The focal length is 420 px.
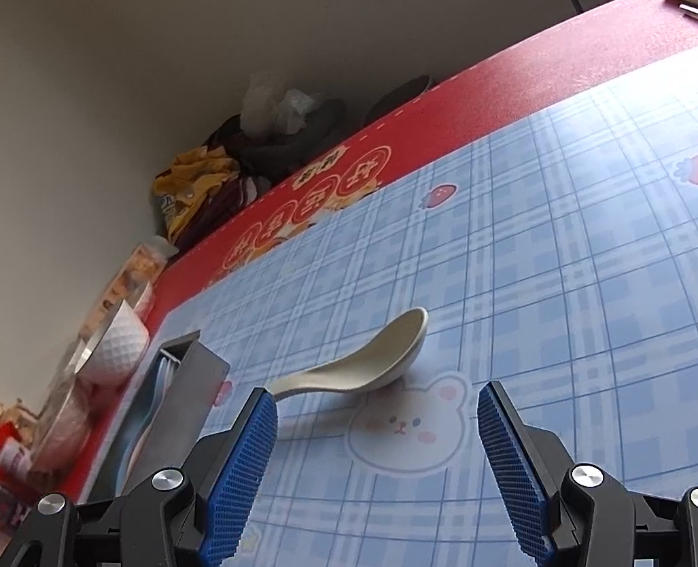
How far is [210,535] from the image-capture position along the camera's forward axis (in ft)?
0.22

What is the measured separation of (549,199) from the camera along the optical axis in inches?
8.10

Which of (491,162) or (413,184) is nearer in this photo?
(491,162)

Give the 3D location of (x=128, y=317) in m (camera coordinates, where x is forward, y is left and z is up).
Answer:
(0.570, 0.332, -0.048)

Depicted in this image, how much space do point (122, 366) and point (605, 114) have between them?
2.094 feet

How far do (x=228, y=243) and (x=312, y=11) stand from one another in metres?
0.85

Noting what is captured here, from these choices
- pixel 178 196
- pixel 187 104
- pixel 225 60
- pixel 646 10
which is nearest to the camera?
pixel 646 10

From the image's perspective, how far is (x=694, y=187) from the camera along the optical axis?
0.14 m

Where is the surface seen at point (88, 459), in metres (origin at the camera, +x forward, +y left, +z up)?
(0.486, 0.384, -0.250)

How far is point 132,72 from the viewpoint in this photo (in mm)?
1165

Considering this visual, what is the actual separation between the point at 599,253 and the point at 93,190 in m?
1.18

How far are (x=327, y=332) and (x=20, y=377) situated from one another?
33.51 inches

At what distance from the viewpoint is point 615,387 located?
0.394 feet

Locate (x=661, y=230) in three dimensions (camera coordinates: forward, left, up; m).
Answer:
(0.142, -0.132, 0.024)

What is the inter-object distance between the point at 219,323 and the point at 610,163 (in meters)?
0.38

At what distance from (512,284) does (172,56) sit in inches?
58.64

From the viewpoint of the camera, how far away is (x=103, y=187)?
3.300 ft

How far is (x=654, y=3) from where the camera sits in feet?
0.85

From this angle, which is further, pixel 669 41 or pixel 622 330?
pixel 669 41

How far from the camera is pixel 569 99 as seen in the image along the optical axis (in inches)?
10.06

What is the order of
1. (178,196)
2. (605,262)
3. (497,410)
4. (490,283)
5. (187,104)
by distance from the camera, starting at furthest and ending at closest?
(187,104) > (178,196) > (490,283) > (605,262) > (497,410)

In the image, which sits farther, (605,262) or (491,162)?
(491,162)

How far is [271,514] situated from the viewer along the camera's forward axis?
19.2 cm
